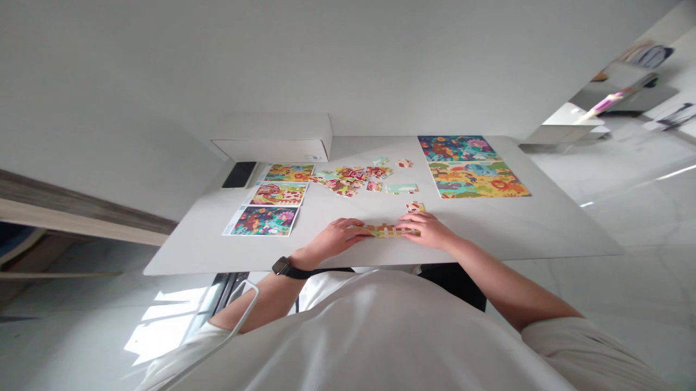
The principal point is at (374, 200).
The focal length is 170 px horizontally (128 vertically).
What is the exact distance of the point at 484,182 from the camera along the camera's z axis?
0.63 m

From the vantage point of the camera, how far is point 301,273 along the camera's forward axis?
0.35 m

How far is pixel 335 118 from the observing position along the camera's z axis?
0.69m

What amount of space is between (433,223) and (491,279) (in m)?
0.18

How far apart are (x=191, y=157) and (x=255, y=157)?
317 millimetres

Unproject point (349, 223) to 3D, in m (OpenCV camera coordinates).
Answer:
(-0.064, 0.079, 0.443)

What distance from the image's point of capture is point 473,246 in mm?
382

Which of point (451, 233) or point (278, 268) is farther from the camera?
point (451, 233)

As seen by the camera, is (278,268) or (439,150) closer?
(278,268)

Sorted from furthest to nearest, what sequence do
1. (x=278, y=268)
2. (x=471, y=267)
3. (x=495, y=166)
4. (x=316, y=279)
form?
1. (x=495, y=166)
2. (x=316, y=279)
3. (x=471, y=267)
4. (x=278, y=268)

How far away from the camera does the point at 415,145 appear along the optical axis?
759 mm

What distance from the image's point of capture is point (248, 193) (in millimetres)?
563

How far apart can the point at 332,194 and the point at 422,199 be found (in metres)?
0.30

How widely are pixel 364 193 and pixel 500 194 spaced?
1.552ft

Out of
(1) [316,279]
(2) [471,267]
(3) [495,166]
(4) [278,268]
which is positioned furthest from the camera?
(3) [495,166]

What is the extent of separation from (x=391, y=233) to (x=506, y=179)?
20.88 inches

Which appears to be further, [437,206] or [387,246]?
[437,206]

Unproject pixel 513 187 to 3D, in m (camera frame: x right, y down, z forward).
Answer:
(0.505, -0.065, 0.618)

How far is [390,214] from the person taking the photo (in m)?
0.52

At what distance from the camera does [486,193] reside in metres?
0.59

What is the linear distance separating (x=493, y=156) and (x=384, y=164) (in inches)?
18.55

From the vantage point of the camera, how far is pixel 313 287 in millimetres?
516

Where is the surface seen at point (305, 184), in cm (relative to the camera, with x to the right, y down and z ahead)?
(-23.9, -7.6, 59.5)
